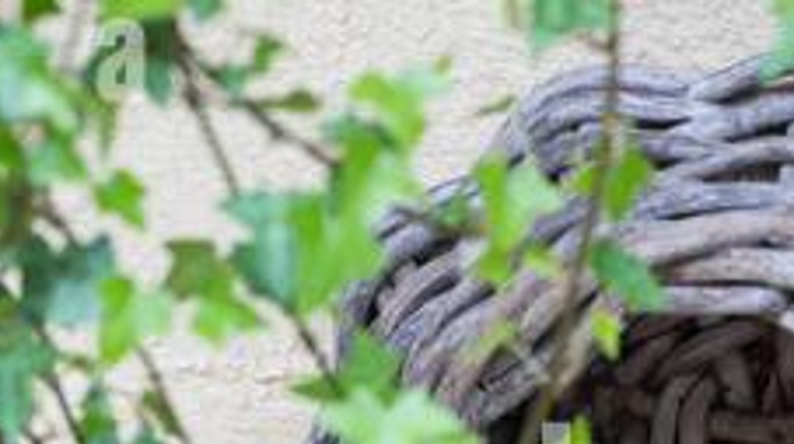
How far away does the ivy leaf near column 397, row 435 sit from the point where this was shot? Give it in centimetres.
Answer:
101.3
